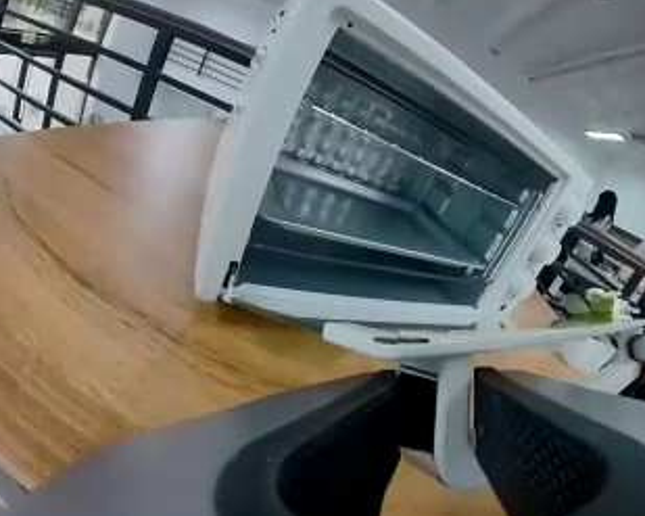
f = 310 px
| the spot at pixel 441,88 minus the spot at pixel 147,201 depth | -17.8 centimeters |
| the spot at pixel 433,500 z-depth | 18.8 centimeters |
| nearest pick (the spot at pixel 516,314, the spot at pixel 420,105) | the spot at pixel 420,105 |
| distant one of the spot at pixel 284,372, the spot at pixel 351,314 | the spot at pixel 351,314 |
